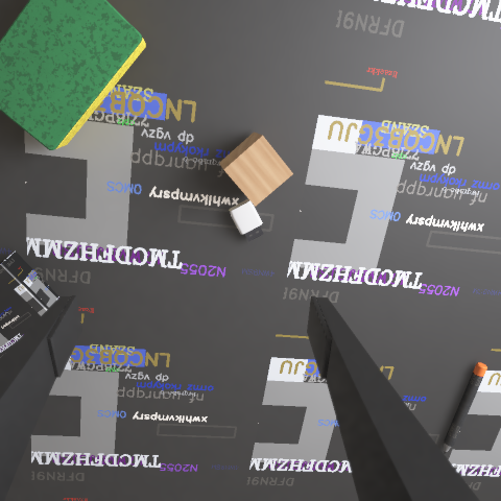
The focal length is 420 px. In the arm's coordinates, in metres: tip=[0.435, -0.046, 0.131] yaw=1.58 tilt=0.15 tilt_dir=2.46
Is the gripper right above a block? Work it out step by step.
Block: pixel (256, 168)
Going straight down, the gripper lands at: (185, 207)
Error right in the image ≈ 0.050 m
Error up in the image ≈ 0.037 m
Image right, in the arm's axes = (cos(yaw), sin(yaw)) = (cos(1.58), sin(1.58)) = (-0.009, 1.000)
Image up, in the arm's axes = (-sin(yaw), cos(yaw)) = (-1.000, -0.009)
Move = error right × image right + error up × image up = 0.050 × (-0.009, 1.000) + 0.037 × (-1.000, -0.009) = (-0.037, 0.050) m
New position = tip + move = (0.435, -0.046) + (-0.037, 0.050) = (0.398, 0.004) m
Distance to move = √((-0.037)² + 0.050²) = 0.062 m
Lined up (within 0.02 m)? 0.062 ≥ 0.02, so no
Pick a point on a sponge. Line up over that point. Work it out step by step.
Sponge: pixel (57, 66)
Going straight down, the gripper lands at: (185, 207)
Error right in the image ≈ -0.079 m
Error up in the image ≈ 0.102 m
Image right, in the arm's axes = (cos(yaw), sin(yaw)) = (cos(1.58), sin(1.58)) = (-0.009, 1.000)
Image up, in the arm's axes = (-sin(yaw), cos(yaw)) = (-1.000, -0.009)
Move = error right × image right + error up × image up = -0.079 × (-0.009, 1.000) + 0.102 × (-1.000, -0.009) = (-0.101, -0.080) m
New position = tip + move = (0.435, -0.046) + (-0.101, -0.080) = (0.334, -0.126) m
Distance to move = √((-0.101)² + (-0.080)²) = 0.129 m
Lined up already (within 0.02 m)? 0.129 ≥ 0.02, so no
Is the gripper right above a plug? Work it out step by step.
Plug: pixel (246, 219)
Going straight down, the gripper lands at: (185, 207)
Error right in the image ≈ 0.049 m
Error up in the image ≈ -0.008 m
Image right, in the arm's axes = (cos(yaw), sin(yaw)) = (cos(1.58), sin(1.58)) = (-0.009, 1.000)
Image up, in the arm's axes = (-sin(yaw), cos(yaw)) = (-1.000, -0.009)
Move = error right × image right + error up × image up = 0.049 × (-0.009, 1.000) + (-0.008) × (-1.000, -0.009) = (0.008, 0.049) m
New position = tip + move = (0.435, -0.046) + (0.008, 0.049) = (0.443, 0.003) m
Distance to move = √(0.008² + 0.049²) = 0.050 m
Lined up (within 0.02 m)? 0.050 ≥ 0.02, so no
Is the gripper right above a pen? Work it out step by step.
Pen: pixel (464, 405)
Going straight down, the gripper lands at: (185, 207)
Error right in the image ≈ 0.278 m
Error up in the image ≈ -0.209 m
Image right, in the arm's axes = (cos(yaw), sin(yaw)) = (cos(1.58), sin(1.58)) = (-0.009, 1.000)
Image up, in the arm's axes = (-sin(yaw), cos(yaw)) = (-1.000, -0.009)
Move = error right × image right + error up × image up = 0.278 × (-0.009, 1.000) + (-0.209) × (-1.000, -0.009) = (0.206, 0.280) m
New position = tip + move = (0.435, -0.046) + (0.206, 0.280) = (0.641, 0.234) m
Distance to move = √(0.206² + 0.280²) = 0.348 m
Lined up (within 0.02 m)? 0.348 ≥ 0.02, so no
